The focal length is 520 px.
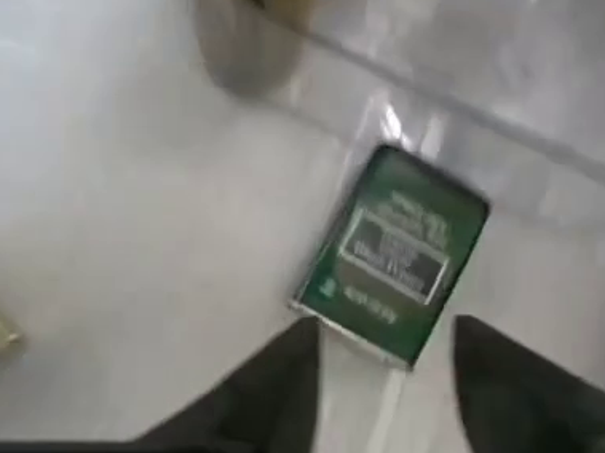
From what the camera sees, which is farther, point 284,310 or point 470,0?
point 470,0

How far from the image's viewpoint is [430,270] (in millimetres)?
213

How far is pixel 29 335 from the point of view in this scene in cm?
22.3

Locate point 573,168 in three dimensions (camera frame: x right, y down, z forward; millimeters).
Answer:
(142, -31, 261)

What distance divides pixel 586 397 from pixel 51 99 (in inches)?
9.60

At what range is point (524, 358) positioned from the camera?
0.08 metres

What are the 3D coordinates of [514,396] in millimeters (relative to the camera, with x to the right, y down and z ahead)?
(31, 25, 72)

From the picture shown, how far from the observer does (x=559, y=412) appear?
62 mm

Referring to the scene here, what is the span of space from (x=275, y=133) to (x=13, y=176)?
0.377 feet

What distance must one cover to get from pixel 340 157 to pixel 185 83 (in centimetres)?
8.0

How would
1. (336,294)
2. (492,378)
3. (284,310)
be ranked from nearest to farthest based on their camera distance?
1. (492,378)
2. (336,294)
3. (284,310)

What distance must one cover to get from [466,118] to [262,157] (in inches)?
4.15

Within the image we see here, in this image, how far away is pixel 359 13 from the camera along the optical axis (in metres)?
0.27

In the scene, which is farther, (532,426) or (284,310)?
(284,310)

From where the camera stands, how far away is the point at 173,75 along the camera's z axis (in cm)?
24.9

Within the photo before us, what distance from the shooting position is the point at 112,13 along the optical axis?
0.25 m

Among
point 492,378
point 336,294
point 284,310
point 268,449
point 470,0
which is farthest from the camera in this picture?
point 470,0

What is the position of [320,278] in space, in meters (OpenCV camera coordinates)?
(0.007, 0.021, 0.208)

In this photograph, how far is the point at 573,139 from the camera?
0.26 m

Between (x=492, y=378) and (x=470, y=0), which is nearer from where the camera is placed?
(x=492, y=378)

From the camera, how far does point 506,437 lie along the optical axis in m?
0.07

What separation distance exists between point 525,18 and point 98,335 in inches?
10.47

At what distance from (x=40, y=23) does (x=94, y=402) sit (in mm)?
171
